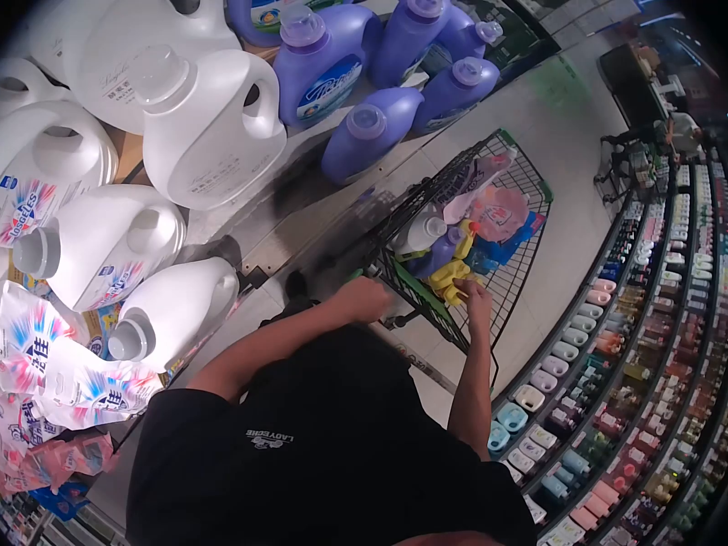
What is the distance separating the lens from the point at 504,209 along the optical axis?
3.144 feet

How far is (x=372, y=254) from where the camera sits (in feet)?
4.515

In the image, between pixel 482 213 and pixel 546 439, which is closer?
pixel 482 213

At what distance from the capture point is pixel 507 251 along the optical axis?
0.934 meters

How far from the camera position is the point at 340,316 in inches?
18.62

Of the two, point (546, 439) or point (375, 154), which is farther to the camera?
point (546, 439)

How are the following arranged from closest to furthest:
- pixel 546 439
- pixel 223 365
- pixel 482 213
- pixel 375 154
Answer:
1. pixel 223 365
2. pixel 375 154
3. pixel 482 213
4. pixel 546 439

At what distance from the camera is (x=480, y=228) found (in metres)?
0.921

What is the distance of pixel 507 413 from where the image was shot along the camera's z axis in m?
1.577

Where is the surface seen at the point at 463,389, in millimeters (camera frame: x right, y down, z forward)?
(205, 236, 512)

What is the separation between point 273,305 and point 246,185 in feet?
3.286

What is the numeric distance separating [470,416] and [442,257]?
22.94 inches

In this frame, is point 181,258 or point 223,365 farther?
point 181,258

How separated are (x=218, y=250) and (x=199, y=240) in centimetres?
9.3

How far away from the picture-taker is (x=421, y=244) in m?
0.830

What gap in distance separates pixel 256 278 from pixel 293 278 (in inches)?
32.68

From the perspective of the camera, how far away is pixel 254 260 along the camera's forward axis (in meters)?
0.591

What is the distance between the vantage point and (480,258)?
0.994 m

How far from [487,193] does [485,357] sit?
756 millimetres

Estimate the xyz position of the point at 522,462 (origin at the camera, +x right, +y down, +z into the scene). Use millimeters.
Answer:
(1014, 1163, 1245)

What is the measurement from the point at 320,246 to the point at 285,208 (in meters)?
0.852

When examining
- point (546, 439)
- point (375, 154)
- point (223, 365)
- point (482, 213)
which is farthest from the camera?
point (546, 439)

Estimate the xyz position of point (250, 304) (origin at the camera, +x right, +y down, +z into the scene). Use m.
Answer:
(-0.575, 0.154, 1.328)
